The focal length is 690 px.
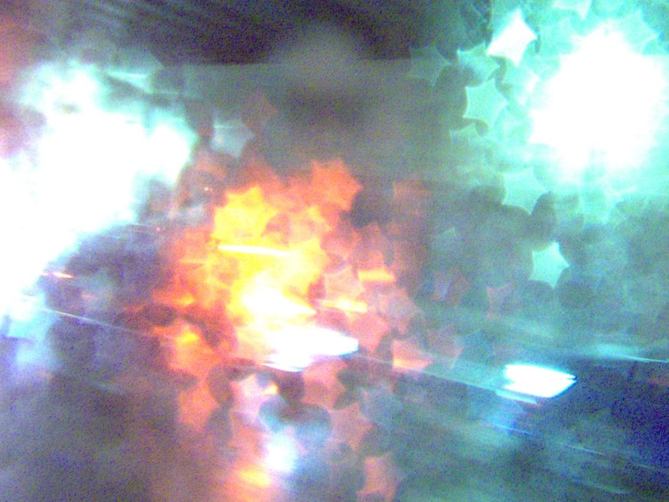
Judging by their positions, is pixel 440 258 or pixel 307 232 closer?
pixel 440 258

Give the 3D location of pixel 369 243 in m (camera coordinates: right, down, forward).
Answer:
(0.66, -0.12, 13.00)

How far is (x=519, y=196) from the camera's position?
11.3 metres

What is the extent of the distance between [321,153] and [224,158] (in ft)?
8.56

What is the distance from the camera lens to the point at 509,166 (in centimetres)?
1140

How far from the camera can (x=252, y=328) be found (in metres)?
6.47

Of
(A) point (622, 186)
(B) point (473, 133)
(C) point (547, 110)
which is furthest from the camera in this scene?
(B) point (473, 133)

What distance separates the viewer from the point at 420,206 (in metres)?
12.4

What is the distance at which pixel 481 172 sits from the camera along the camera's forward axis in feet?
38.4

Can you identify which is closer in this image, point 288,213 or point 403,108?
point 403,108

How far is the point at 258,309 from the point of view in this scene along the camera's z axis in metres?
6.47

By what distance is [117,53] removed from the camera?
1945cm

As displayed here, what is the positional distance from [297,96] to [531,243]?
5.80 meters

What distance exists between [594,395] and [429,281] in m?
7.21

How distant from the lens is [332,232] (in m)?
13.5

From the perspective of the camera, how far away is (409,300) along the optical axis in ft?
40.8

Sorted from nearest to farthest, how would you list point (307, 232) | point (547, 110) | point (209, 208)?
point (547, 110) < point (307, 232) < point (209, 208)

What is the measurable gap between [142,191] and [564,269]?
33.5ft

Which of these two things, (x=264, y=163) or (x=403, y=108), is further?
(x=264, y=163)

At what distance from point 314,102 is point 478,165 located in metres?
3.87

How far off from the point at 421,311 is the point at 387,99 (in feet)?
12.6

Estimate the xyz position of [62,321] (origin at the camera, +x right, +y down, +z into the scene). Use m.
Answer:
(-3.36, 0.83, 8.71)

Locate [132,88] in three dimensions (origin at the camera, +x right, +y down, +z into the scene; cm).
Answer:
(-498, -387, 1731)
